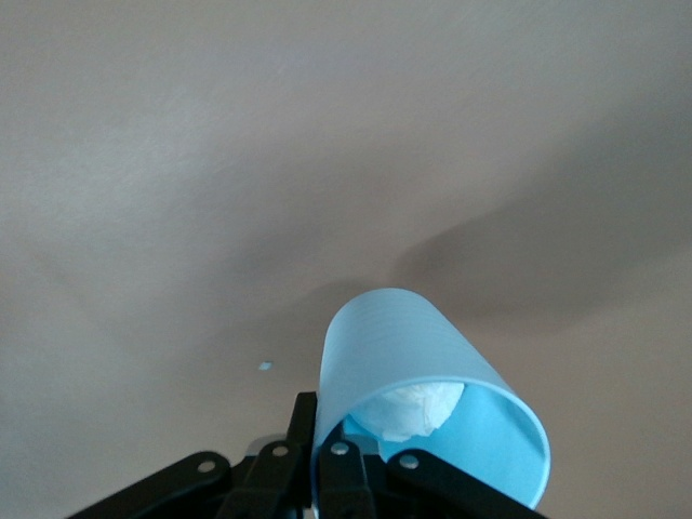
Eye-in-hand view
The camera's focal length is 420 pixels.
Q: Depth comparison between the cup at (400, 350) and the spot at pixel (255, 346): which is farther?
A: the spot at pixel (255, 346)
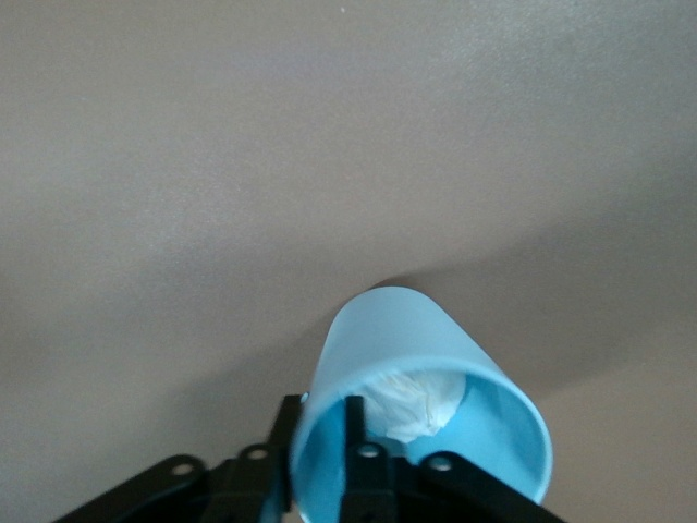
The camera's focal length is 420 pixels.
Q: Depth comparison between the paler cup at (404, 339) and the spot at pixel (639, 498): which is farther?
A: the spot at pixel (639, 498)
